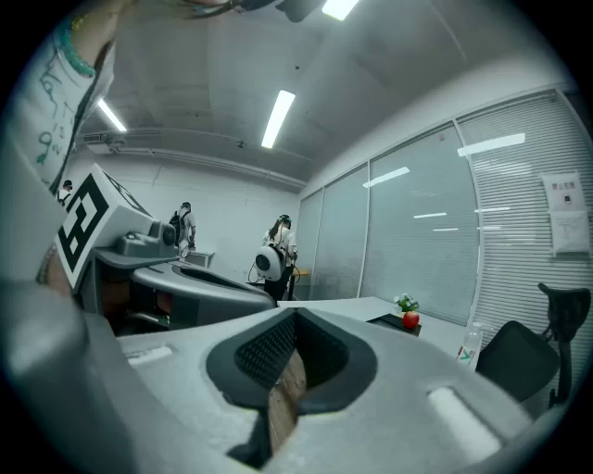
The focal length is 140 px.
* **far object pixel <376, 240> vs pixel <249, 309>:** Pixel <376, 240>
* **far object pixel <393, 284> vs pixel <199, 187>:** Pixel <199, 187>
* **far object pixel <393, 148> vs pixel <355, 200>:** Pixel <355, 200>
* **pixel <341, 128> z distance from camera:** 2.28 meters
